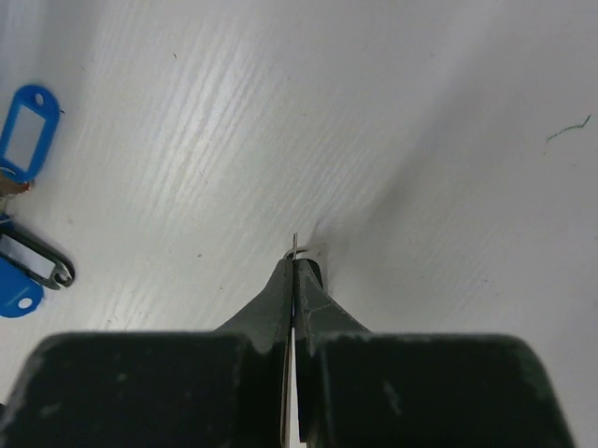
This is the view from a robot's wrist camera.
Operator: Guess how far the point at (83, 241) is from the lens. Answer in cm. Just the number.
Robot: 19.0
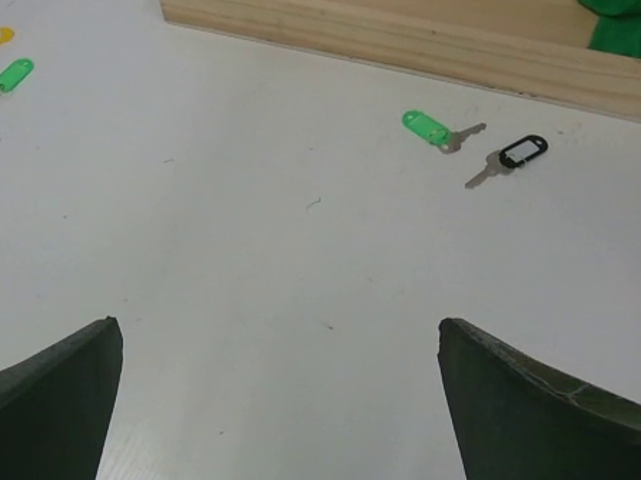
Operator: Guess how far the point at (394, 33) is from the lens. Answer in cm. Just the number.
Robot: 51.7
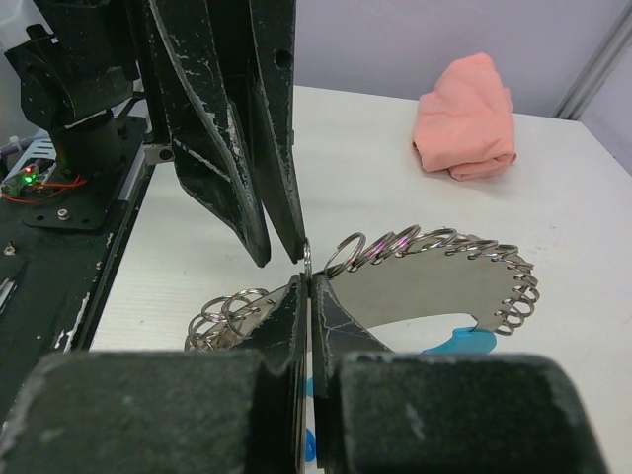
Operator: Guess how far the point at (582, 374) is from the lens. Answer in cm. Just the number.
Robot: 34.6
